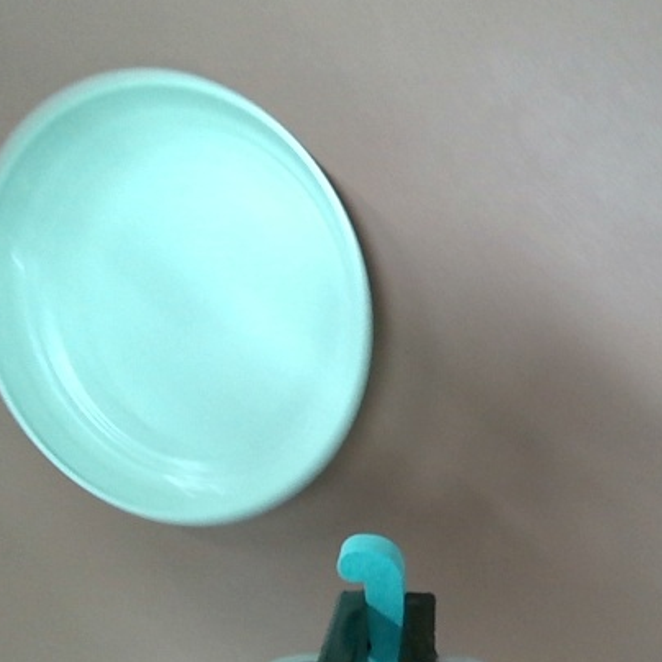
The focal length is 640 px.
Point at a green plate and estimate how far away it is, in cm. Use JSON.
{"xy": [169, 284], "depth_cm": 29.9}
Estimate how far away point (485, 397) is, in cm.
28.2
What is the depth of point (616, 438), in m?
0.27
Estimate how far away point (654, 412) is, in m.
0.27
